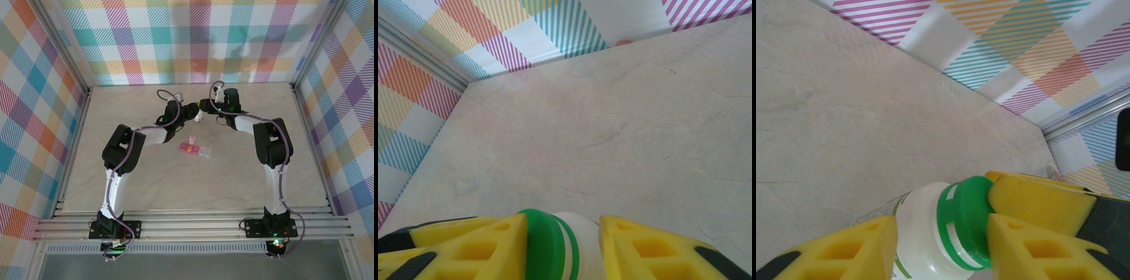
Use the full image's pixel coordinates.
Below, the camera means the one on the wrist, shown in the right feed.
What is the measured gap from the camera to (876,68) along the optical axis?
259 mm

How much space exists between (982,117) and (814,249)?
0.357 metres

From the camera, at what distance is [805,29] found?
8.40 inches

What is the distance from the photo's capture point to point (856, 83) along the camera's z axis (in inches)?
8.98

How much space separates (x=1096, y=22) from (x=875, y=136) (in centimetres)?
37.0

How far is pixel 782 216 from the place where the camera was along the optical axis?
13.8cm

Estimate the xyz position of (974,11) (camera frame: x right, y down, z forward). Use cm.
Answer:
(4.4, -16.4, 28.8)

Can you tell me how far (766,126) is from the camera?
0.505ft

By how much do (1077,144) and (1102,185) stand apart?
118 millimetres

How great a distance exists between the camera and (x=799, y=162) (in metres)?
0.159

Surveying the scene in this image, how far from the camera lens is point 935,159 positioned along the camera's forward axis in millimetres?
262

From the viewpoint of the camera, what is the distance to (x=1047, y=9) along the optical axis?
0.307 m

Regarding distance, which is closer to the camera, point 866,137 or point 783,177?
point 783,177

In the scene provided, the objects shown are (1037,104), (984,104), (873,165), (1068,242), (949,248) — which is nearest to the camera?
(1068,242)

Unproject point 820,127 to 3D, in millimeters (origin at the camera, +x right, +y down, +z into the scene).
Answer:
(-95, -11, 181)

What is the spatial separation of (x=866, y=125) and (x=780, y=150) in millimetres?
75
